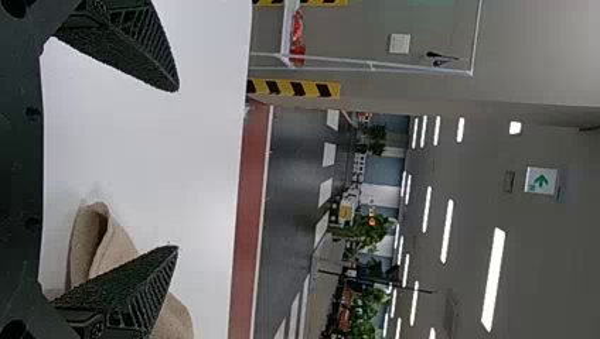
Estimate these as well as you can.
> depth of pixel (551,16)
Report lengths in feet.
6.0 feet
> farther from camera: pixel (539,202) or the towel at (92,240)?
Pixel (539,202)
> Distance from camera to pixel (446,177) minus distance to pixel (582,168): what is it in feet?
14.0 feet
> Estimate how far the towel at (92,240) lies from pixel (582,168) in the physical scene. Report lengths in feet.
10.6 feet
> Which has the larger distance to the camera, pixel (160,222) or pixel (515,259)?
Pixel (515,259)
> Does pixel (139,116) lie beyond 0.8 feet of the camera? True or false?
True
